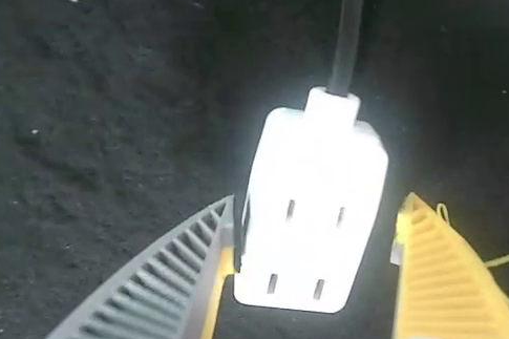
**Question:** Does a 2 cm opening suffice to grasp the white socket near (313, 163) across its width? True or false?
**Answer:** False

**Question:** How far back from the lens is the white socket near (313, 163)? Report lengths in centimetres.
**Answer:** Along the camera's viewing axis, the white socket near (313, 163) is 10.9 cm out.

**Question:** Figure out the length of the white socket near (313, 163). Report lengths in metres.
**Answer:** Judging from the image, the white socket near (313, 163) is about 0.055 m long.

